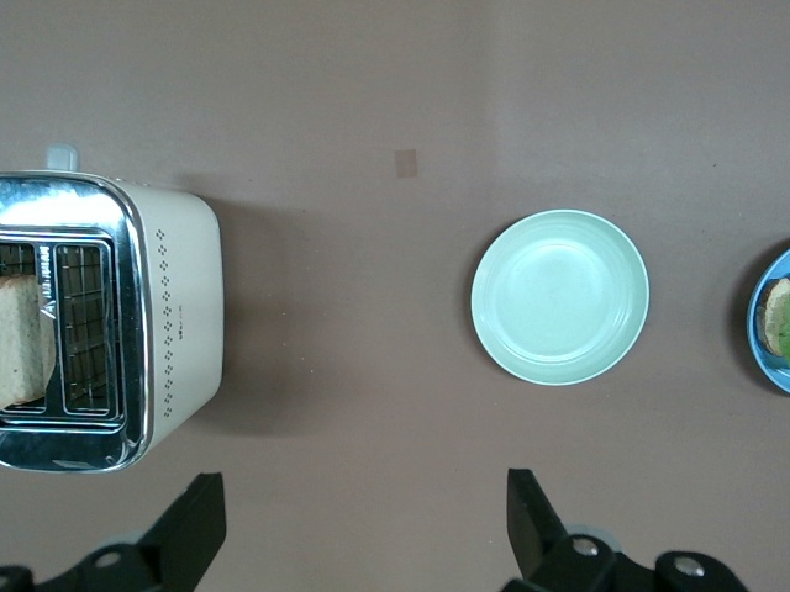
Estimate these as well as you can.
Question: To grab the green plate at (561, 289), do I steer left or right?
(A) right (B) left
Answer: A

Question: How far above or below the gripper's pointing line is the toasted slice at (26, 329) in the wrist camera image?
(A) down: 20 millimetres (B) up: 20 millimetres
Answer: B

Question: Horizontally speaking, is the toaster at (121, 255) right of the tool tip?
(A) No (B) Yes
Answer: A

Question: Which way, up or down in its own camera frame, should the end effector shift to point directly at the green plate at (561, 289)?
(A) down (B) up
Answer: B

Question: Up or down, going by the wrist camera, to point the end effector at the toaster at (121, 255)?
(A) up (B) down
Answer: A

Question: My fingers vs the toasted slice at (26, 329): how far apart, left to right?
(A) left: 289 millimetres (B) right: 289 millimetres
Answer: A

